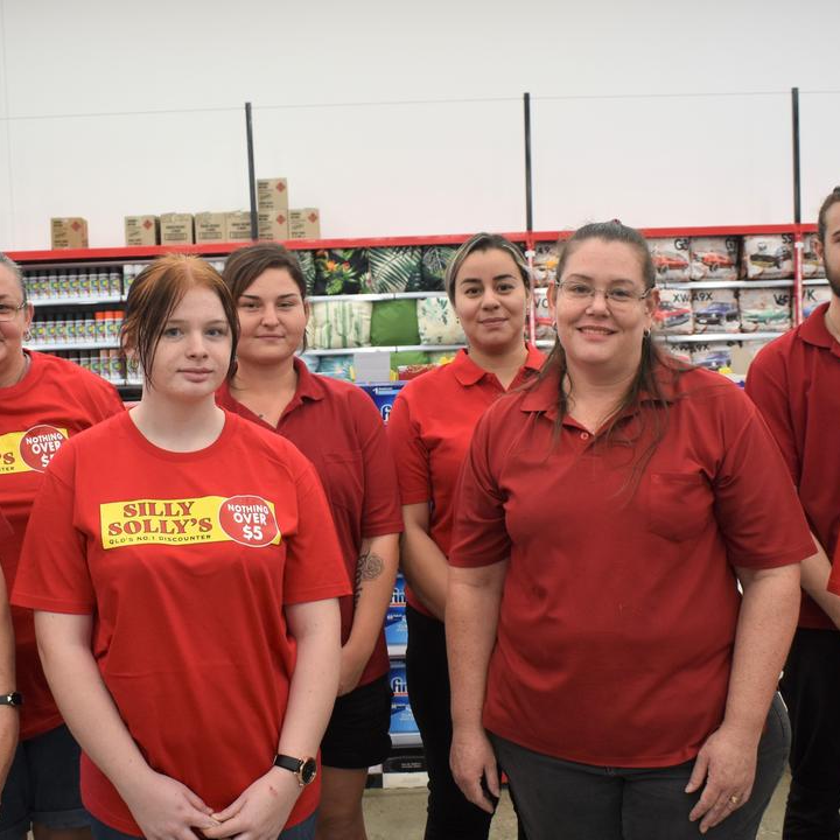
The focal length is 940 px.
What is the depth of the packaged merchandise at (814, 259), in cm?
646.1
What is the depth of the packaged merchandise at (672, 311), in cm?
645.7
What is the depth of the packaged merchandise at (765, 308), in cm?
649.6
